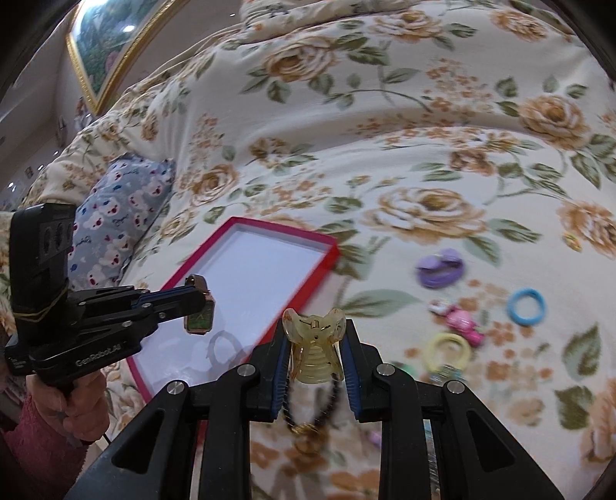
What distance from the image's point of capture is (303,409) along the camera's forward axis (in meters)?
0.168

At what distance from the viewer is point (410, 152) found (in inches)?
14.35

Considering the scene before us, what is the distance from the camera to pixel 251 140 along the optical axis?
0.514 metres

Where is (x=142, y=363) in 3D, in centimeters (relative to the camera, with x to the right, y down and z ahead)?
(-24.8, 14.6, 25.6)

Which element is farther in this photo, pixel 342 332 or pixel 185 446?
pixel 342 332

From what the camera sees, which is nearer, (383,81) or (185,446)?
(185,446)

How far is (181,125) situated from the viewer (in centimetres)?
55.7

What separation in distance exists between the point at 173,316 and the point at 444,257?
0.240m

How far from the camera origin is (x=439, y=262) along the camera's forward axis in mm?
206

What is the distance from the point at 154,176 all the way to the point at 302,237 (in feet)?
2.208

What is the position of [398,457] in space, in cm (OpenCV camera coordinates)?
(2.1, 4.8, 4.1)

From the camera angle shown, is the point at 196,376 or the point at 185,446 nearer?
the point at 185,446

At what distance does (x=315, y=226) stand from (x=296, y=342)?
9.81 inches

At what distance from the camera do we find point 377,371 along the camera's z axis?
0.250 ft

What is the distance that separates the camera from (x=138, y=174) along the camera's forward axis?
23.47 inches

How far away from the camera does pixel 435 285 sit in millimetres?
203

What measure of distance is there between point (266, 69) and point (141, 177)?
0.531m
